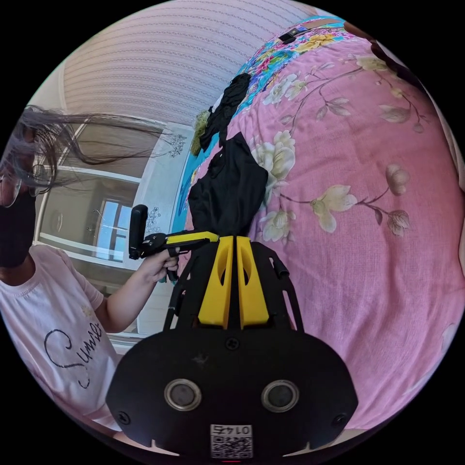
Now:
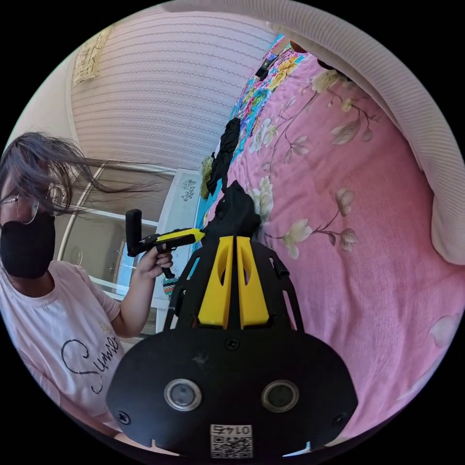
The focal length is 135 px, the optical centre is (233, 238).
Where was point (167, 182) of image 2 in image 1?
[154, 138]
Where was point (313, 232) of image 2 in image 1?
[358, 203]
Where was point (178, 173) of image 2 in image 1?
[167, 126]
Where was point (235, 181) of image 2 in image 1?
[239, 133]
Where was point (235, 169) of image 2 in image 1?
[239, 122]
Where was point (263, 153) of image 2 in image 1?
[283, 106]
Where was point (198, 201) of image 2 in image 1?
[186, 158]
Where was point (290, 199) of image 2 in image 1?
[323, 159]
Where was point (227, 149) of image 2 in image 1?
[231, 102]
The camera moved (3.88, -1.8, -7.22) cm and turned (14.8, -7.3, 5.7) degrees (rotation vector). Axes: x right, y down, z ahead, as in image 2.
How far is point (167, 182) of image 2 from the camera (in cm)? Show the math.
Same point in image 1: (154, 138)
Lens distortion: too large to triangulate
Depth by eye ~ 202.1 cm
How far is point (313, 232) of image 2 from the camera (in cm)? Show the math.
Same point in image 1: (358, 203)
Lens distortion: too large to triangulate
Depth by eye ~ 17.7 cm
